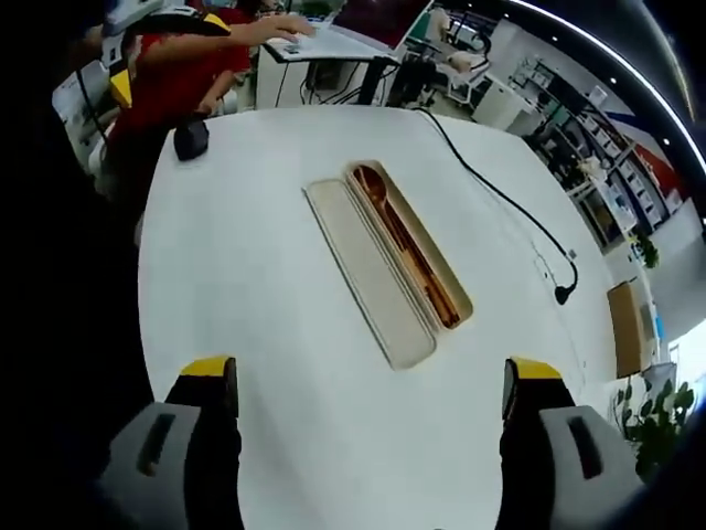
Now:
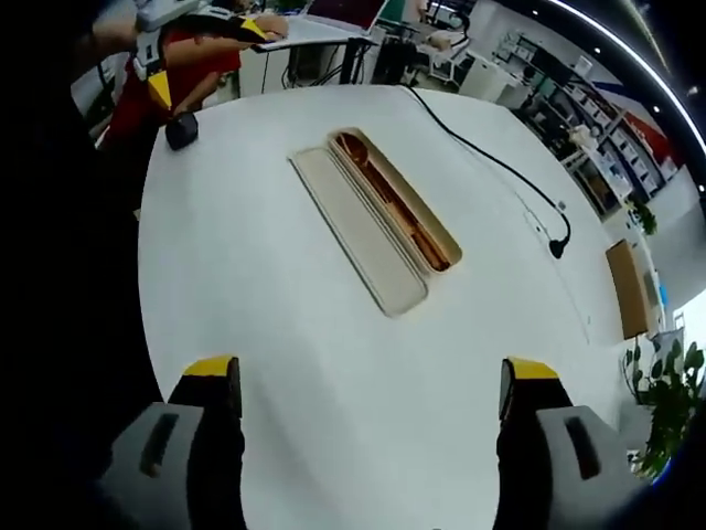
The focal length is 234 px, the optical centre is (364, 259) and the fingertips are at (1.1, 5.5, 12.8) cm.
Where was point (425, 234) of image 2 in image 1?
[438, 286]
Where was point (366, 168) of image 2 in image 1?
[383, 209]
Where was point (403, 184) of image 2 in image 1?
[420, 230]
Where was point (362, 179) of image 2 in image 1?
[378, 221]
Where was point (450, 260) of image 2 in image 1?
[460, 313]
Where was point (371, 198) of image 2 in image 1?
[386, 243]
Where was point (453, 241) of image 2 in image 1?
[465, 294]
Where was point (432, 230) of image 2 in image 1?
[446, 281]
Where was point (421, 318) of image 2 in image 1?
[428, 372]
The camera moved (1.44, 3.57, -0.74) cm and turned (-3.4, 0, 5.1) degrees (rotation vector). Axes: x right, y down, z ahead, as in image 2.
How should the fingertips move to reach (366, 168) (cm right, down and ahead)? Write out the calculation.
Match in image 1: (383, 209)
Lens distortion: too large to triangulate
Depth ≈ 28.4 cm
Right of the camera ≈ 0.3 cm
Down from the camera ≈ -11.7 cm
From the fingertips = (right, down, depth) − fingertips = (0.3, -11.7, 28.4) − (1.1, 5.5, 12.8) = (-0.8, -17.2, 15.6) cm
Is that point where the fingertips would close? no
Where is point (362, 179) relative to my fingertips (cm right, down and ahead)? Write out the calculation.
Match in image 1: (378, 221)
Lens distortion: too large to triangulate
Depth ≈ 26.7 cm
Right of the camera ≈ -0.2 cm
Down from the camera ≈ -9.5 cm
From the fingertips = (right, down, depth) − fingertips = (-0.2, -9.5, 26.7) − (1.1, 5.5, 12.8) = (-1.3, -15.0, 13.9) cm
Is that point where the fingertips would close? no
